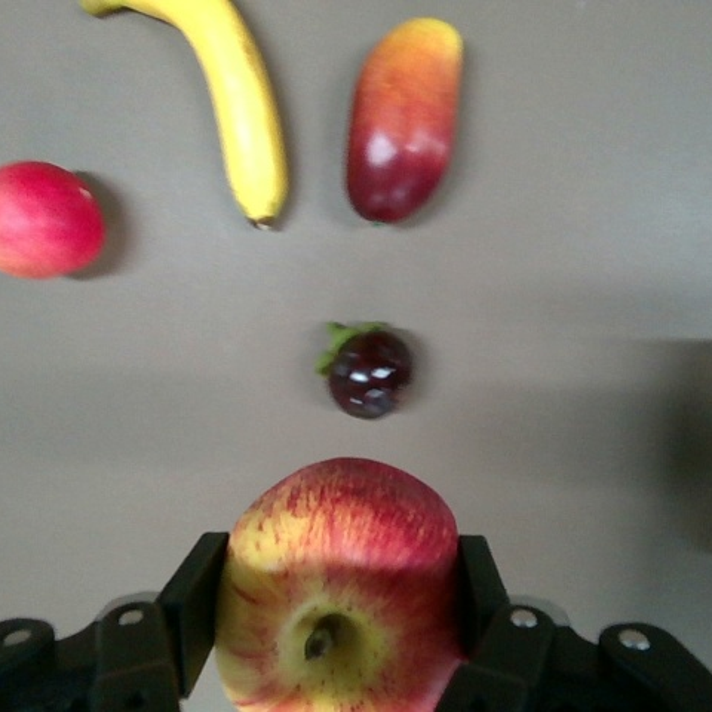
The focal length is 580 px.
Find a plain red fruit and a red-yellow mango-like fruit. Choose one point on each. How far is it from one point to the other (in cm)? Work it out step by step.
Plain red fruit: at (33, 221), depth: about 34.7 cm
Red-yellow mango-like fruit: at (404, 119), depth: about 33.0 cm
Offset across the image: about 23.1 cm
Depth offset = 34.7 - 33.0 = 1.7 cm
Total distance = sqrt(offset across the image^2 + depth offset^2) = sqrt(23.1^2 + 1.7^2) = 23.2 cm
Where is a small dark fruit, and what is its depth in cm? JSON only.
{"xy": [370, 373], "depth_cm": 36.2}
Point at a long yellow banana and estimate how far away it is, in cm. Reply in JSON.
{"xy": [238, 106], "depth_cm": 35.0}
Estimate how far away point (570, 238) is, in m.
0.386
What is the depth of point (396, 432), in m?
0.422
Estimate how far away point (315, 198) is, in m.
0.395
